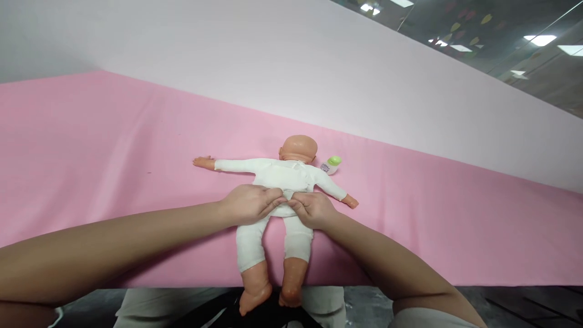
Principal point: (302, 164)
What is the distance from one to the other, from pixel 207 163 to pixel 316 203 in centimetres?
31.8

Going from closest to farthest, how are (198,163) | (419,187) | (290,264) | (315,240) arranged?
(290,264) < (315,240) < (198,163) < (419,187)

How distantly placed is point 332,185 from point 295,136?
21.5 cm

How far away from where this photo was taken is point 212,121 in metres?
0.568

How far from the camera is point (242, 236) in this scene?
0.264 m

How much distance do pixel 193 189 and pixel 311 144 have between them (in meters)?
0.338

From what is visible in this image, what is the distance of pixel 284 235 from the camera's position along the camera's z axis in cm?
31.7

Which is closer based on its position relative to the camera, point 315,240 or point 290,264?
point 290,264

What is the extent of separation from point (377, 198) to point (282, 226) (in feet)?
1.170

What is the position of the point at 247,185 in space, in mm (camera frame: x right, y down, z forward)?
(-112, 56, 290)

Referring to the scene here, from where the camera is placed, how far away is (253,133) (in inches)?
22.59

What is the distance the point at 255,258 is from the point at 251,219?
0.258 feet

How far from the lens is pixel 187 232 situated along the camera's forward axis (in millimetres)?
221

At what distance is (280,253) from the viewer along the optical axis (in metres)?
0.287

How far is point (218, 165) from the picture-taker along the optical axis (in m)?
0.382

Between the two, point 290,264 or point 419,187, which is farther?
point 419,187

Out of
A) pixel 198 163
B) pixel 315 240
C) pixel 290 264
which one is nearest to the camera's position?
pixel 290 264

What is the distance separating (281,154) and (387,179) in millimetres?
497

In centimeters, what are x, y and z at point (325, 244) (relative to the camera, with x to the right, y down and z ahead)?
(5.4, 24.3, 32.8)

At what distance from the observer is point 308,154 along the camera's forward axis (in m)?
0.434

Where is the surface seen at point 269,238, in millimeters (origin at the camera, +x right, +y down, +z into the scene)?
(-71, 209, 306)

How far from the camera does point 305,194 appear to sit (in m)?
0.305
